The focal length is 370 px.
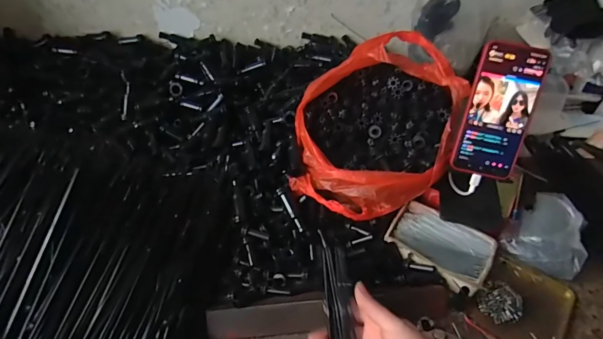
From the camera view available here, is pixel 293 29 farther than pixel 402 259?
Yes

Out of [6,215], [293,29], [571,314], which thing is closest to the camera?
[6,215]

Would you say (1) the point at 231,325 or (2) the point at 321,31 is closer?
(1) the point at 231,325

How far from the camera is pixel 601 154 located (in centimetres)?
64.7

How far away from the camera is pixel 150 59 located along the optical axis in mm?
706

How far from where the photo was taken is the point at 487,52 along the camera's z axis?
44.6 cm

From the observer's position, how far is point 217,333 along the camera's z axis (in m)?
0.428

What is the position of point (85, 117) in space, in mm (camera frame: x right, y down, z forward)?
(-371, -89, 633)

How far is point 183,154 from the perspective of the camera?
0.592 meters

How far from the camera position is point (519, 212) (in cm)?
50.5

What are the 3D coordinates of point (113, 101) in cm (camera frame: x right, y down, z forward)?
(-33.7, -12.2, 66.2)

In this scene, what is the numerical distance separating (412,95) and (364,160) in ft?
0.396

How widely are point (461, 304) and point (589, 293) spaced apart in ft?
0.543

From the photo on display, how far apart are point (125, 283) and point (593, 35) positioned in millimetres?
872

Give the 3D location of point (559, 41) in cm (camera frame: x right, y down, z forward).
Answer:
(47.8, -23.8, 68.5)

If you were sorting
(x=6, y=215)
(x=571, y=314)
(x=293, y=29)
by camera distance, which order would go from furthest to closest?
(x=293, y=29)
(x=571, y=314)
(x=6, y=215)

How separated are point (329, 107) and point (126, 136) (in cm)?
34.2

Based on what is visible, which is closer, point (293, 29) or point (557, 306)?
point (557, 306)

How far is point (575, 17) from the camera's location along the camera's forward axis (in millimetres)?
722

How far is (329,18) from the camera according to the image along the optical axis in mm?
738

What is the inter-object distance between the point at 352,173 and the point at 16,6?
0.690m

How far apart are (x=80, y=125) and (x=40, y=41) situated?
225mm

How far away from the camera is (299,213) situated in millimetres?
498
